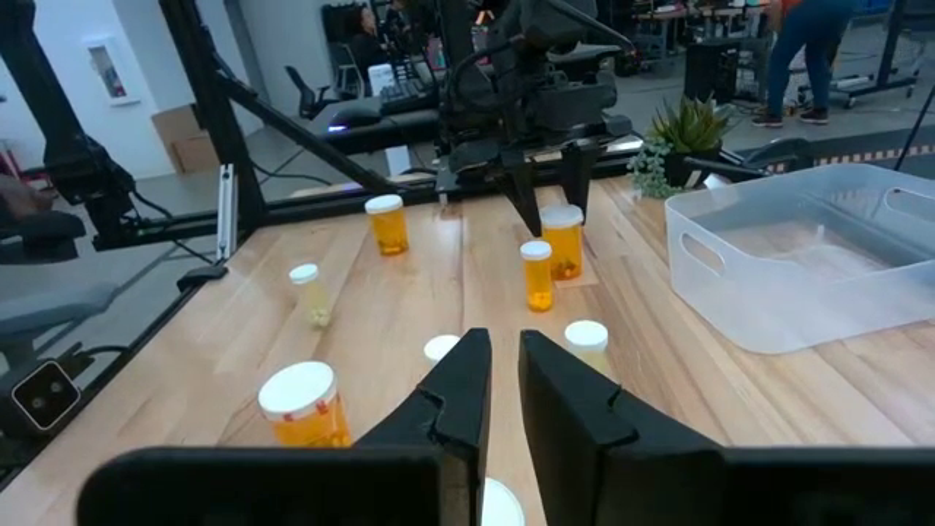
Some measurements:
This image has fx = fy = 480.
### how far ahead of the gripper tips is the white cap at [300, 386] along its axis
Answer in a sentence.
The white cap at [300, 386] lies ahead of the gripper tips, along the gripper axis, by 14.2cm.

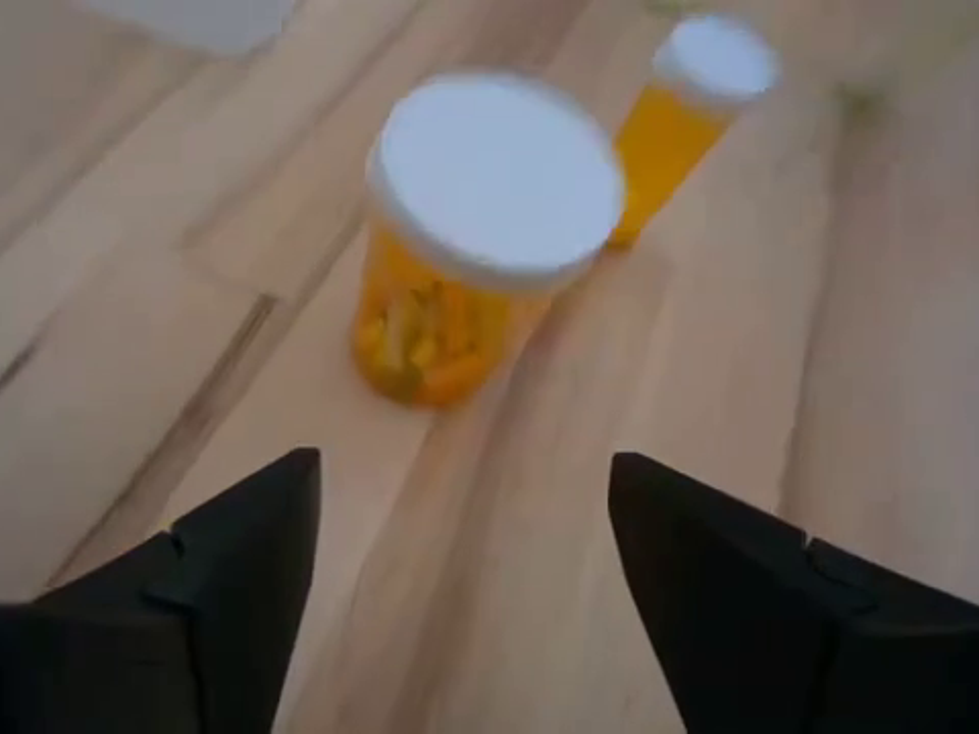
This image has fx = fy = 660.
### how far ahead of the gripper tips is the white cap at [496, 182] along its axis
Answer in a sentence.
The white cap at [496, 182] lies ahead of the gripper tips, along the gripper axis, by 2.9cm.

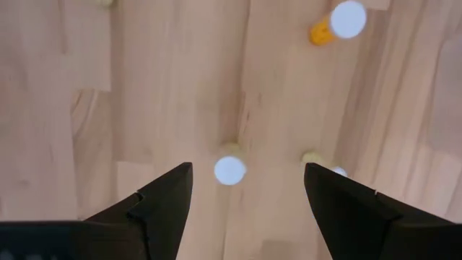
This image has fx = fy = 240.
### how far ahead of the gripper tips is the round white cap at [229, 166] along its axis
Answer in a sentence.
The round white cap at [229, 166] lies ahead of the gripper tips, along the gripper axis, by 7.6cm.

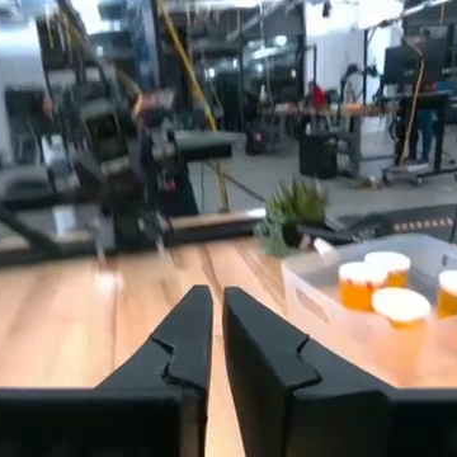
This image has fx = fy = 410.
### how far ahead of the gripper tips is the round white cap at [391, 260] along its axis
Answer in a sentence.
The round white cap at [391, 260] lies ahead of the gripper tips, along the gripper axis, by 31.8cm.

